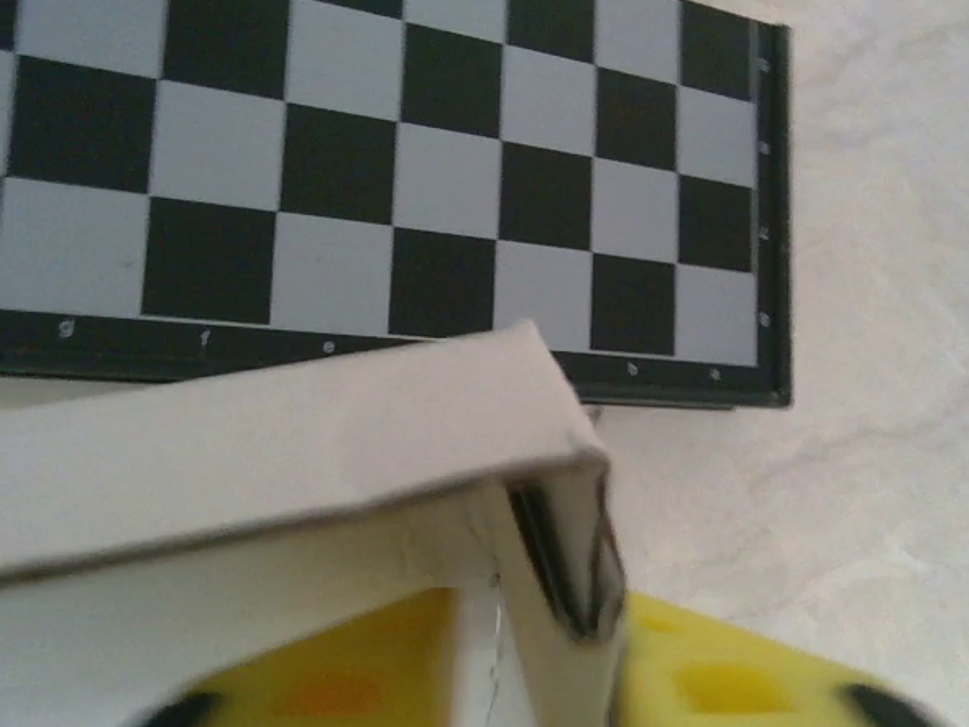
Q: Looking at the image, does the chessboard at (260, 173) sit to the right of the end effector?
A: no
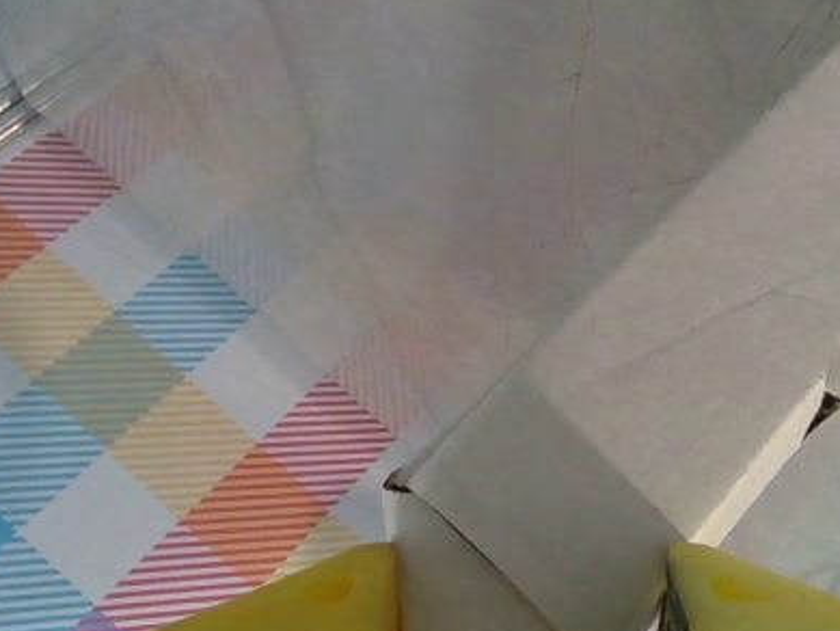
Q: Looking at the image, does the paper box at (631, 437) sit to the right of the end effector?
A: yes
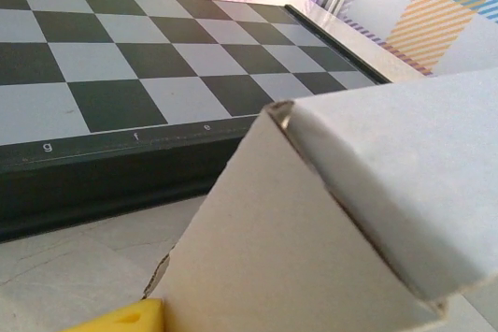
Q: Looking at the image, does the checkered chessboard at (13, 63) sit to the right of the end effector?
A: no
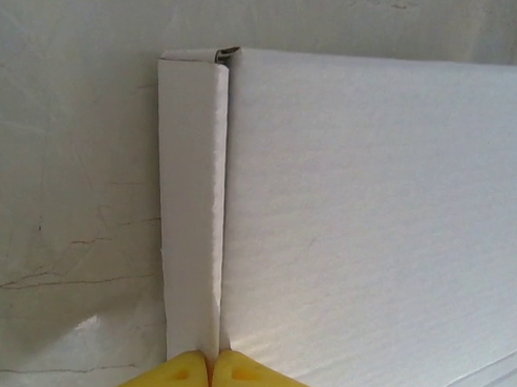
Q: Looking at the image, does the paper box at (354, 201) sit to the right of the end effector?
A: yes
